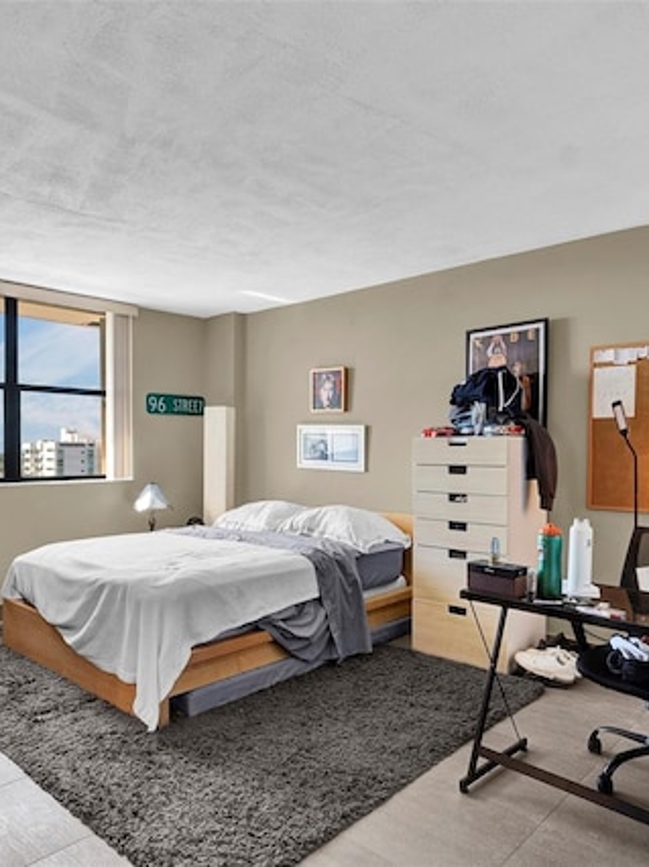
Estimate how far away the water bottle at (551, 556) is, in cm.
219.7
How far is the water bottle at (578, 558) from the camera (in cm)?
226.0
